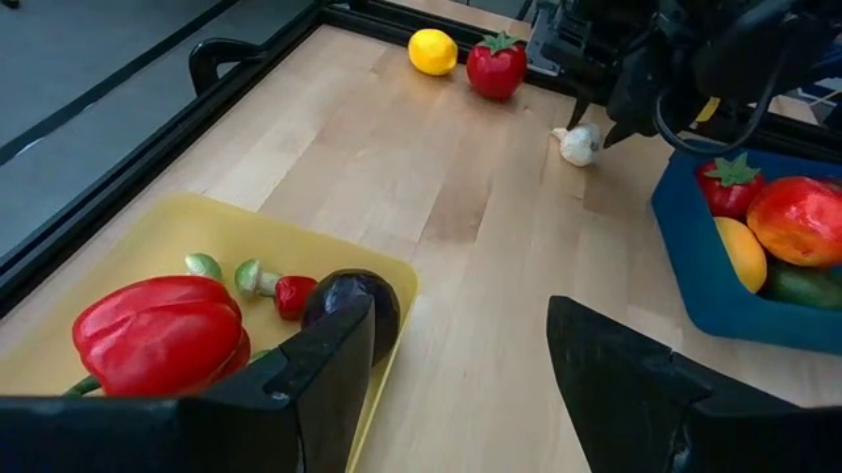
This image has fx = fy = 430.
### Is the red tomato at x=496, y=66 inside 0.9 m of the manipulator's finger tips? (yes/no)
Yes.

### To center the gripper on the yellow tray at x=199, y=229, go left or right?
Left.

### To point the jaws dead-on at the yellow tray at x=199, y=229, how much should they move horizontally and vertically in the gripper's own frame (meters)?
Left 0.195 m; down 0.053 m.

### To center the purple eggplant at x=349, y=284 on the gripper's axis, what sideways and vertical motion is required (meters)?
Left 0.058 m; down 0.062 m.

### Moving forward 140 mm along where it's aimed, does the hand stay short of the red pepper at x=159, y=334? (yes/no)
No.

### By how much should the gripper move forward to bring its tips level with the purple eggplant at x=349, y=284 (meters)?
0.147 m.

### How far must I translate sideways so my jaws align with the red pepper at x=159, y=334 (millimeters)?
Left 150 mm.

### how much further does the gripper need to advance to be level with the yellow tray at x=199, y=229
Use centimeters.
23.1 cm.

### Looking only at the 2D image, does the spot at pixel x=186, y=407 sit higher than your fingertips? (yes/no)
No.

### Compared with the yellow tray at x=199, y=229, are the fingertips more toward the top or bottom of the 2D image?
Bottom.

